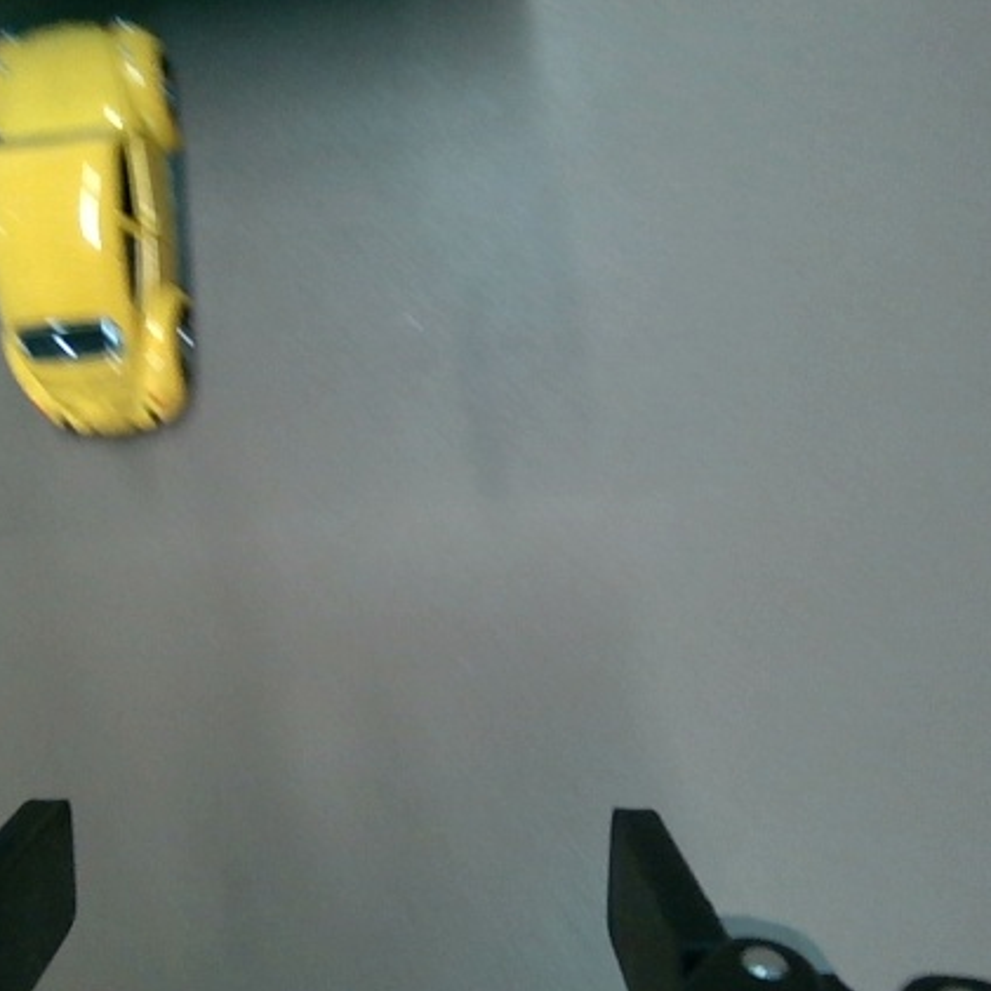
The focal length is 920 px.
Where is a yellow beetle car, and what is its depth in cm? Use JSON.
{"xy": [81, 163], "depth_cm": 22.4}
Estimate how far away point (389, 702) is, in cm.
25.3
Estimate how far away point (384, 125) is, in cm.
24.7
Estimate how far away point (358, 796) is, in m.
0.255
